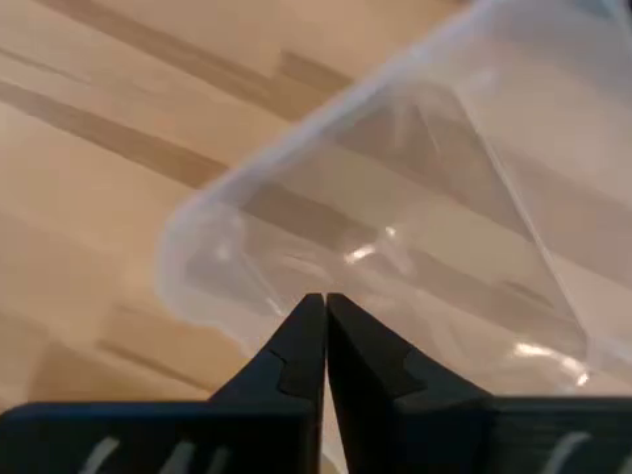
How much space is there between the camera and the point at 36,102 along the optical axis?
0.583ft

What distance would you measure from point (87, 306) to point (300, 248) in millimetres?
107

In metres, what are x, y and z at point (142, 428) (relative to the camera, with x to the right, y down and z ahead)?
(-0.014, 0.016, 0.034)

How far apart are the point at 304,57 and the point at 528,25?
0.10 metres

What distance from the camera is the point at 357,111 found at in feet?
0.65

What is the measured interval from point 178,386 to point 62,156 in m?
0.12

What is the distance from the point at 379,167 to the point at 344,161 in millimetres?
17

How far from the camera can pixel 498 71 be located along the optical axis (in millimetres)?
201

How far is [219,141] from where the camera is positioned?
191mm

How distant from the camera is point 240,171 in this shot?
0.20m

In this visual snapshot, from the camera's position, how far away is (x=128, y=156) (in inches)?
7.39

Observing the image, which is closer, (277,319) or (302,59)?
(302,59)

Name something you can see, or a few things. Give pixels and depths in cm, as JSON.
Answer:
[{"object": "tupperware", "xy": [425, 198], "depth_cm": 20.9}]

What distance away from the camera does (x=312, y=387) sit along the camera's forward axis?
0.06 m

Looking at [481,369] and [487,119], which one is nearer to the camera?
[487,119]

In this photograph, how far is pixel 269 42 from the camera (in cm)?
18.6

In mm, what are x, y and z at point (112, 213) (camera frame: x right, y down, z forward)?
(-94, -11, 192)

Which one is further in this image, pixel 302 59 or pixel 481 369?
pixel 481 369
